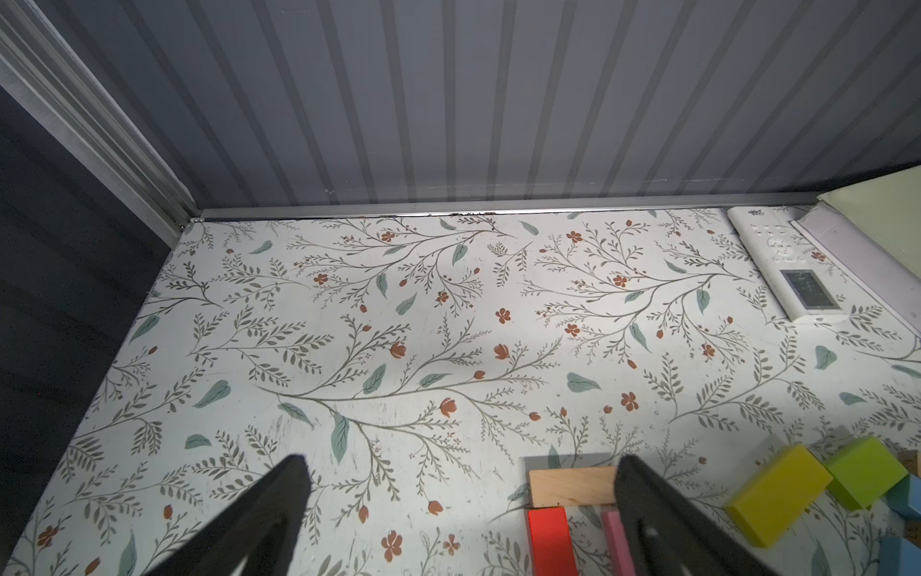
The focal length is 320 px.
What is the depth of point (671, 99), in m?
0.375
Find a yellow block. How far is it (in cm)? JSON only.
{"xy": [765, 507], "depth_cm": 25.1}
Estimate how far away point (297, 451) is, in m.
0.281
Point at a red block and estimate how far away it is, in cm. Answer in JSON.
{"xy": [551, 543], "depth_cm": 23.7}
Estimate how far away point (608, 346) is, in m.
0.335
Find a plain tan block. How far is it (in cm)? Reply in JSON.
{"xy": [573, 486], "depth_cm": 25.6}
